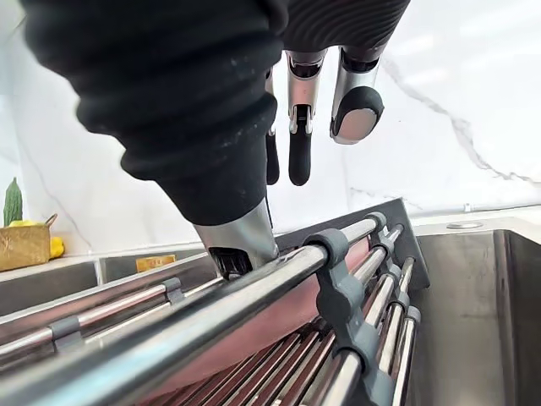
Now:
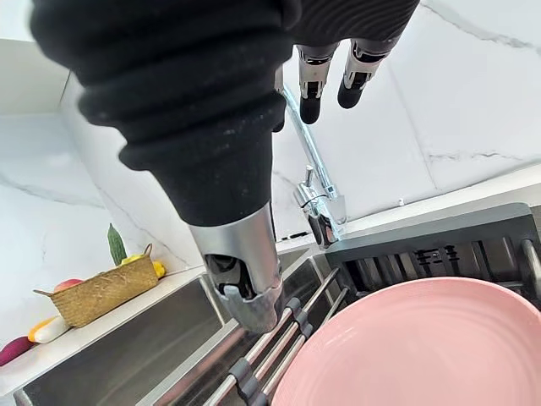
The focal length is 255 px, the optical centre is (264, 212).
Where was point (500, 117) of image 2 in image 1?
[411, 168]
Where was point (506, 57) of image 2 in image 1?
[427, 118]
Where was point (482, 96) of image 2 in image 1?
[401, 146]
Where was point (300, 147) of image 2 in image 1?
hidden
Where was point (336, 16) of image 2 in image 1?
on the gripper
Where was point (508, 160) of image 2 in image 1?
[411, 206]
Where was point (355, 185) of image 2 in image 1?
[285, 201]
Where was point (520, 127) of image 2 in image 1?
[426, 180]
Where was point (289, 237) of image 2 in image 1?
hidden
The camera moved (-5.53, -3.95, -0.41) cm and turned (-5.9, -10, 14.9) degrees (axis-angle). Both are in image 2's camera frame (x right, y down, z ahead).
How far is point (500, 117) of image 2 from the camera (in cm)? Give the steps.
Match in image 1: (411, 168)
Lens distortion: small
Corrected for the turn = (411, 168) rotated by (5.9, 10, -14.9) degrees = (460, 84)
Disparity in x = 460 - 500 = -40 px
Pixels from centre = 460 - 264 = 196 px
Depth = (focal length * move right - pixels from centre * move ahead) / disparity = (255 * (-5.53) - 196 * (-0.41)) / (-40) = (-1410.15 - (-80.36)) / (-40) = -1329.79 / (-40) = 33.2 cm
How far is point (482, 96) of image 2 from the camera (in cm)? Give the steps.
Match in image 1: (401, 146)
Lens distortion: small
Corrected for the turn = (401, 146) rotated by (5.9, 10, -14.9) degrees = (442, 62)
Disparity in x = 442 - 482 = -40 px
Pixels from centre = 442 - 264 = 178 px
Depth = (focal length * move right - pixels from centre * move ahead) / disparity = (255 * (-5.53) - 178 * (-0.41)) / (-40) = (-1410.15 - (-72.98)) / (-40) = -1337.17 / (-40) = 33.4 cm
